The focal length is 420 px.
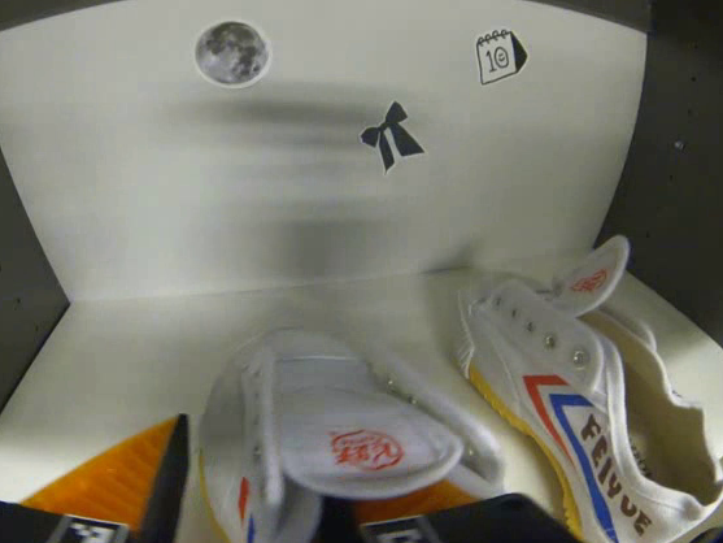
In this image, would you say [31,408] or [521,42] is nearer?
[31,408]

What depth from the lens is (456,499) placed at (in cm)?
9.1

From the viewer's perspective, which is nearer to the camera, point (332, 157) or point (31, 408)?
point (31, 408)

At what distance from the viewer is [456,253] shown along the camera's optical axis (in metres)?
0.361

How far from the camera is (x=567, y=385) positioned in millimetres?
150

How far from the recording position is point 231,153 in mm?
244

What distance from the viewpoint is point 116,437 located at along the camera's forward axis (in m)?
0.174

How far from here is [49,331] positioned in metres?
0.246

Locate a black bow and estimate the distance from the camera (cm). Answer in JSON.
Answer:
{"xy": [396, 133], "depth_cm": 26.6}

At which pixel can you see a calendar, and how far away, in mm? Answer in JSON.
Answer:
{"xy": [499, 56], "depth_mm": 243}

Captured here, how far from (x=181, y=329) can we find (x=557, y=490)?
26.5 centimetres

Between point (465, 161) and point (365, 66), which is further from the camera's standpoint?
point (465, 161)

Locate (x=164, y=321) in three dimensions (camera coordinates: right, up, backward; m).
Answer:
(-0.142, -0.044, -0.277)

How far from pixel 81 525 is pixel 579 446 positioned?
16.0 cm

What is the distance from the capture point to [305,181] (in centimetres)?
27.4

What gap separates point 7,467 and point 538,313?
0.274 metres

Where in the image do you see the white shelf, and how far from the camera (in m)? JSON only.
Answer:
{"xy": [120, 355], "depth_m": 0.236}

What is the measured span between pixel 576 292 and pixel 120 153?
10.64 inches

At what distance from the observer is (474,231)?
349mm

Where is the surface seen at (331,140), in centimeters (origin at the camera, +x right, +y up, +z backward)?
(-1.7, 9.6, -25.8)

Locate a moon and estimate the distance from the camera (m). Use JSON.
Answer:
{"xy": [232, 52], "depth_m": 0.199}
